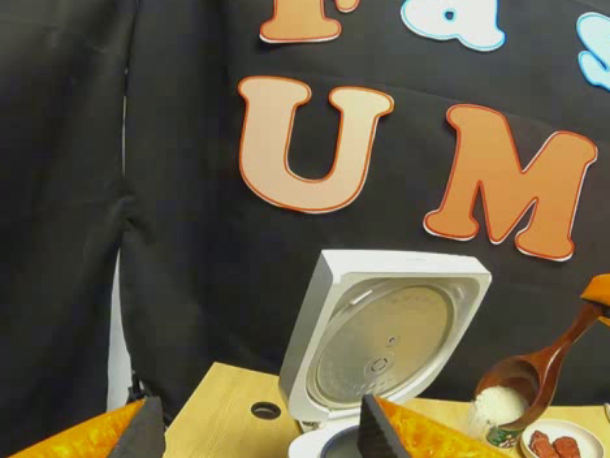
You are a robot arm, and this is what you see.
What's the z-distance of the surface at 109,342 from the camera? Roughly is fine.
=> Looks like 96 centimeters.
Could you figure out which of the surface at 444,290 and the surface at 489,215 is farther away?
=> The more distant is the surface at 489,215.
Where along the depth axis is the surface at 197,457, counting from the camera? Roughly is fine.
=> About 53 centimeters.
The surface at 337,18: less than 30 centimeters from camera?
=> no
